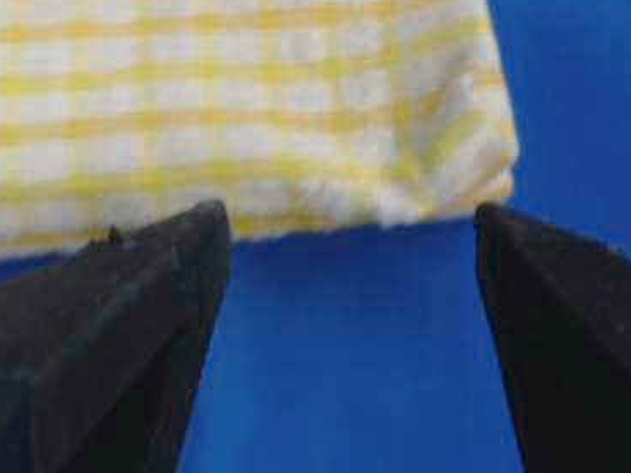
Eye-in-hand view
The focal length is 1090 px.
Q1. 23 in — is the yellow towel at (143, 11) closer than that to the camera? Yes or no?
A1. Yes.

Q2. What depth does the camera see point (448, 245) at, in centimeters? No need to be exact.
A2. 25 cm.

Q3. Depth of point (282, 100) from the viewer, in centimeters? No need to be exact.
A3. 24 cm.

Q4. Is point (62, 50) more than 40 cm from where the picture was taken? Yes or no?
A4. No.

